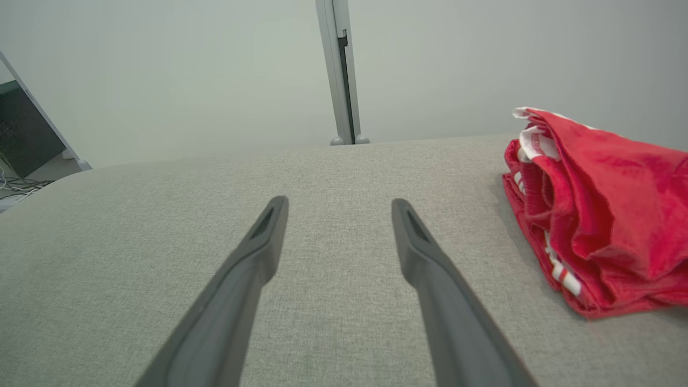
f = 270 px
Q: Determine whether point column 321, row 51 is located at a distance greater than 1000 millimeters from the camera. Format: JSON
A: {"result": false}
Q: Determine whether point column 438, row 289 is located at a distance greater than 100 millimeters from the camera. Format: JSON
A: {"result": false}
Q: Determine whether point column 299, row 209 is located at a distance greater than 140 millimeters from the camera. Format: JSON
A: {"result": true}
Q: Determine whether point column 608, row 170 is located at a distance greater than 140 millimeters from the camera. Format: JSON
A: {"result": true}
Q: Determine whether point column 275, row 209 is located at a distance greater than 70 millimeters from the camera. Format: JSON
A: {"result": true}
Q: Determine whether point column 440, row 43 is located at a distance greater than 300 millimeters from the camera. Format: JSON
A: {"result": true}
